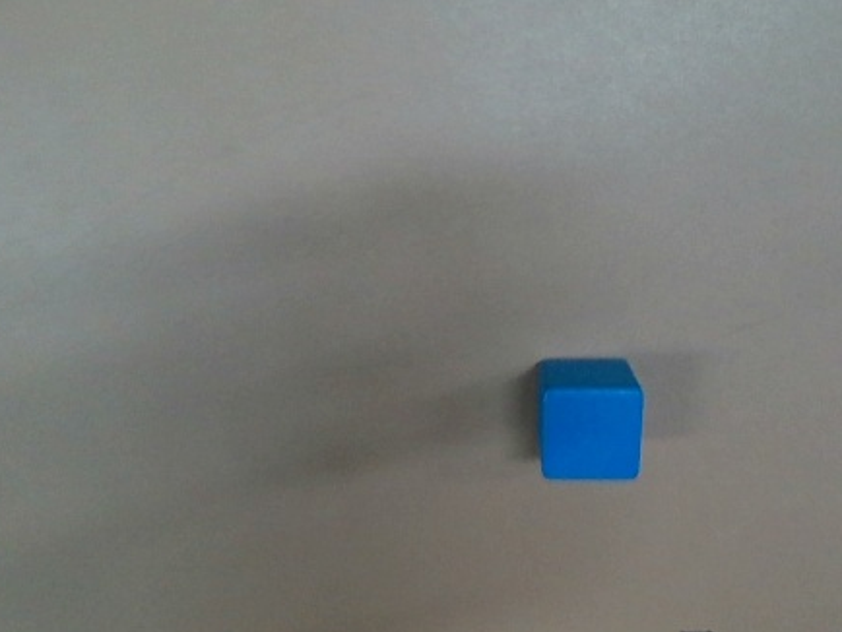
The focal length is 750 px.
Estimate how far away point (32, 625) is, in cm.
46.8
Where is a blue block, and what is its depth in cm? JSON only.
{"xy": [590, 417], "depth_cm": 37.2}
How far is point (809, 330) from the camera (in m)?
0.403
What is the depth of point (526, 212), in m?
0.384
